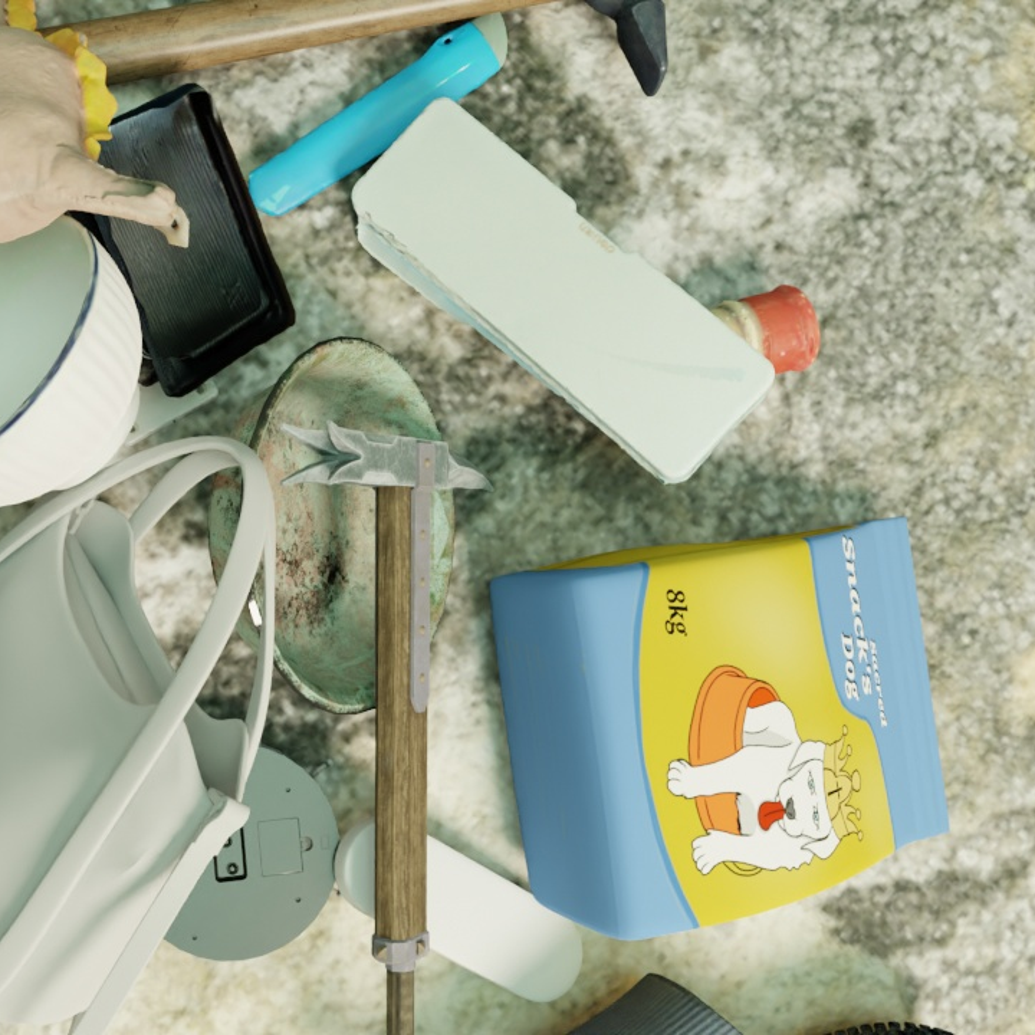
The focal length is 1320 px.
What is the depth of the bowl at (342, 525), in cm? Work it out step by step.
Edges: (340, 336), (338, 714)
Real span across the view: about 16.1 cm
Span in the image = sqrt((340 - 338)^2 + (714 - 336)^2) = 378 px
Distance = focal length * real span / span in the image = 1320 * 16.1 / 378 = 56.2 cm
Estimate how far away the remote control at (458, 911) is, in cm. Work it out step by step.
Edges: (339, 842), (577, 974)
Real span across the view: about 12.3 cm
Span in the image = sqrt((577 - 339)^2 + (974 - 842)^2) = 272 px
Distance = focal length * real span / span in the image = 1320 * 12.3 / 272 = 59.7 cm
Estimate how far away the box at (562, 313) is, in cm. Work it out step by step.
Edges: (382, 154), (724, 435)
Real span across the view: about 19.6 cm
Span in the image = sqrt((724 - 382)^2 + (435 - 154)^2) = 443 px
Distance = focal length * real span / span in the image = 1320 * 19.6 / 443 = 58.4 cm
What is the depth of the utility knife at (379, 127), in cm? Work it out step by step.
Edges: (253, 204), (505, 31)
Real span across the view: about 14.3 cm
Span in the image = sqrt((505 - 253)^2 + (204 - 31)^2) = 306 px
Distance = focal length * real span / span in the image = 1320 * 14.3 / 306 = 61.7 cm
